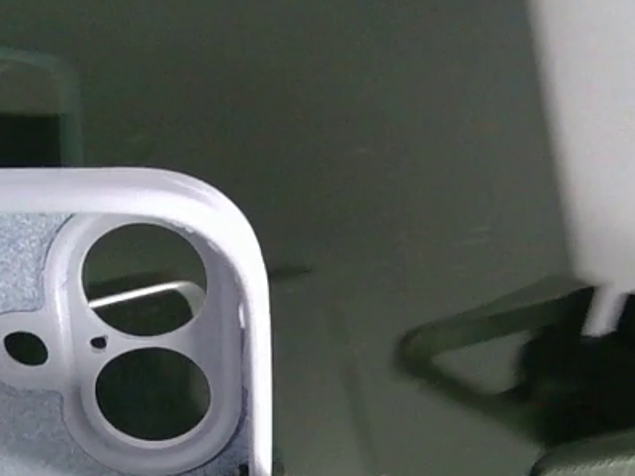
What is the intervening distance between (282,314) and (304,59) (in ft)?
0.573

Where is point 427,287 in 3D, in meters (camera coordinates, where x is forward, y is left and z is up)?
(0.487, -0.083, -0.039)

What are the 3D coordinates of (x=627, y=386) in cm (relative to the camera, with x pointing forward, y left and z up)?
(21.9, -10.5, -5.1)

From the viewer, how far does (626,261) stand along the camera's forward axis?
0.755m

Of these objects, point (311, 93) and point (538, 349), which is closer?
point (538, 349)

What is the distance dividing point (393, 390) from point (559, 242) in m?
0.357

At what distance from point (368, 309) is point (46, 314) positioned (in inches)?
14.17

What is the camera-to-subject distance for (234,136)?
364mm

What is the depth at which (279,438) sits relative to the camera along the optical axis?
342 millimetres

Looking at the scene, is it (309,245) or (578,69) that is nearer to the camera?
(309,245)

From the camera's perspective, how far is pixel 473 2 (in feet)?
2.127

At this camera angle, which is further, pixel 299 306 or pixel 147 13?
pixel 299 306

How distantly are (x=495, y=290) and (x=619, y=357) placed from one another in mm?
350

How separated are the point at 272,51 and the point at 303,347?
187 millimetres

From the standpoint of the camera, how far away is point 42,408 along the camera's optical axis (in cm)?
7.8

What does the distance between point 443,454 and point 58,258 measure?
436 mm

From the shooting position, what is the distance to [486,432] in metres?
0.514

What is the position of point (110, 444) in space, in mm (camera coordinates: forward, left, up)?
(82, 28, -28)

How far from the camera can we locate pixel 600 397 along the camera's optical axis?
0.738 feet

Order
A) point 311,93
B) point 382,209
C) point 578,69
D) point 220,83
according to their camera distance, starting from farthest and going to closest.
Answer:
point 578,69
point 382,209
point 311,93
point 220,83

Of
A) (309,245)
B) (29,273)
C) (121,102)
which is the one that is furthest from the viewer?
(309,245)

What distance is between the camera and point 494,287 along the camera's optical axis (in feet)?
1.874

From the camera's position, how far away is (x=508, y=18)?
708mm
